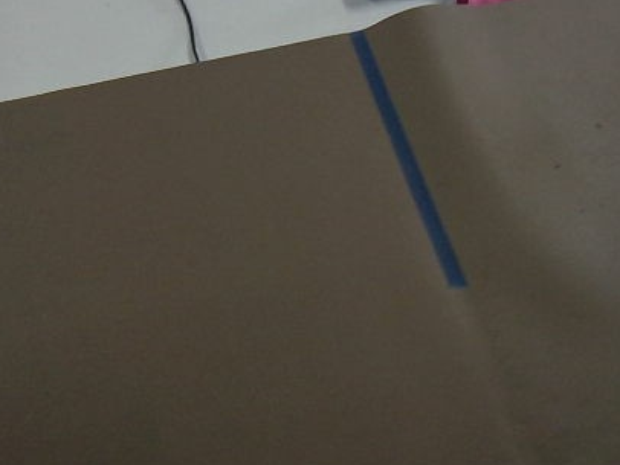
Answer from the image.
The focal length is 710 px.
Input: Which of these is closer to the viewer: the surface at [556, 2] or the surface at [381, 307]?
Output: The surface at [381, 307] is closest.
